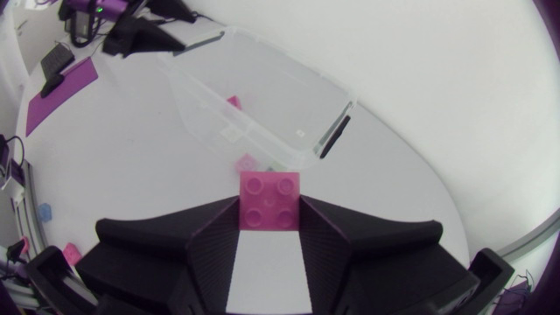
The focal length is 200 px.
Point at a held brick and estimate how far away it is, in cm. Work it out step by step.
Pixel: (269, 201)
Edges: (268, 230), (270, 171)
Size in the image = sqrt((270 - 268)**2 + (230 - 171)**2) = 59 px
Actual size ~ 3.0 cm
Depth = focal length * actual size / size in the image = 200 * 3.0 / 59 = 10.2 cm
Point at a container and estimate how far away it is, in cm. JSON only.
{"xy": [289, 104], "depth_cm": 37.9}
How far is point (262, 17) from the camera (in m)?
0.618
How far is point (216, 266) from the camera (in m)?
0.060
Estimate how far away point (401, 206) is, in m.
0.393
